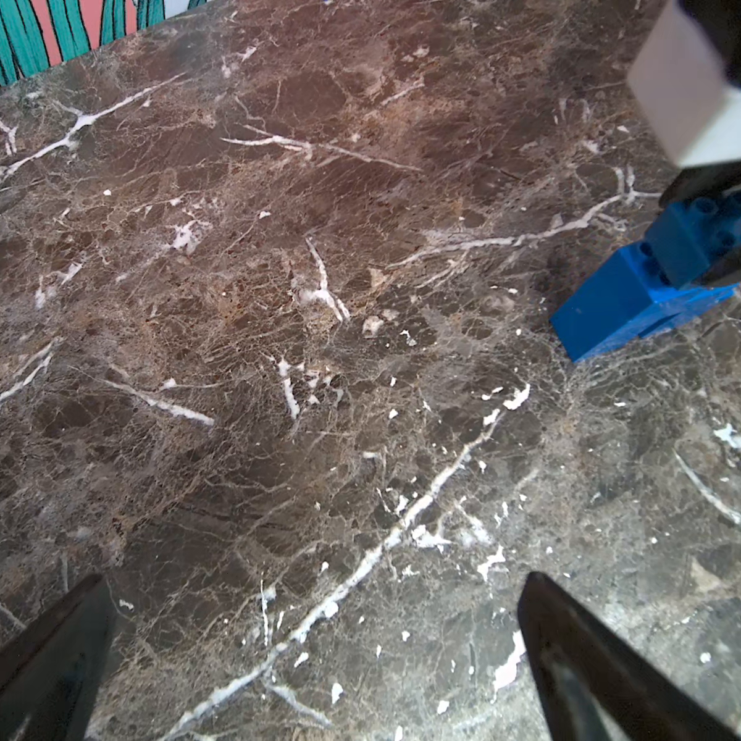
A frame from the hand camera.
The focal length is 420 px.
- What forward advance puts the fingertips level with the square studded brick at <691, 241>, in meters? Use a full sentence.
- Projected onto the approach axis, the distance from the fingertips to the square studded brick at <691, 241> comes to 0.111 meters.
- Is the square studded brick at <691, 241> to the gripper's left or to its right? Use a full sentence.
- To bring the tool in line with the square studded brick at <691, 241>, nudge it right.
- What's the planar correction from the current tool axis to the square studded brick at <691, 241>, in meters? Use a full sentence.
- The sideways and vertical offset from the gripper's axis to the square studded brick at <691, 241> is 0.156 meters right and 0.051 meters up.
